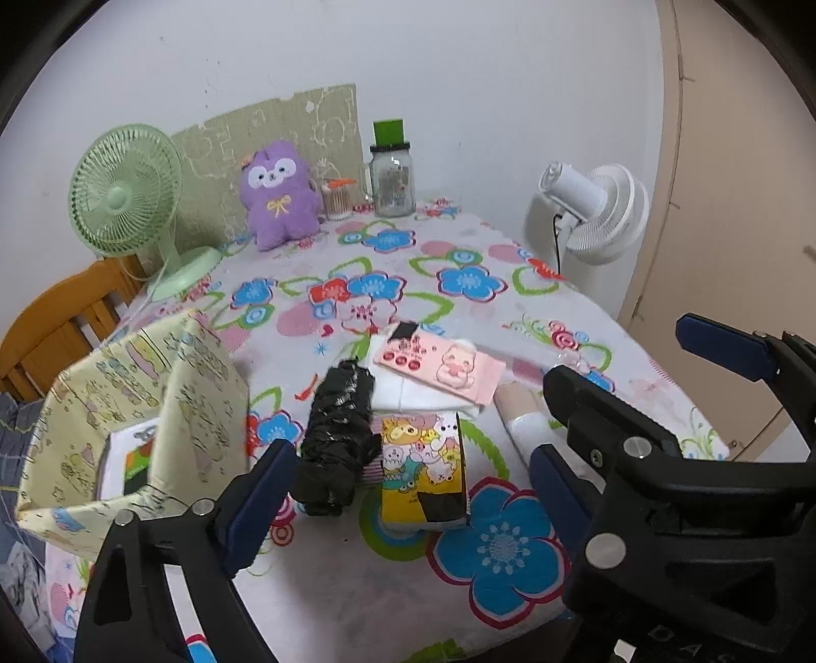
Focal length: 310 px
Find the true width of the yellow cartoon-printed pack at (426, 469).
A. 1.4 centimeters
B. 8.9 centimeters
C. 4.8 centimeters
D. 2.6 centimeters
C. 4.8 centimeters
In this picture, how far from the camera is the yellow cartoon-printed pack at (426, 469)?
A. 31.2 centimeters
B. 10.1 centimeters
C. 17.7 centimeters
C. 17.7 centimeters
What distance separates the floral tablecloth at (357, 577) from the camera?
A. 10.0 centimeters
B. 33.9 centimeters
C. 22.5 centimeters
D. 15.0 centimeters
D. 15.0 centimeters
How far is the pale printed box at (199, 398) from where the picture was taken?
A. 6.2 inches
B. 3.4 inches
A. 6.2 inches
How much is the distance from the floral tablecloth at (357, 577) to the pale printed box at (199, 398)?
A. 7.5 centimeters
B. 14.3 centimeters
B. 14.3 centimeters
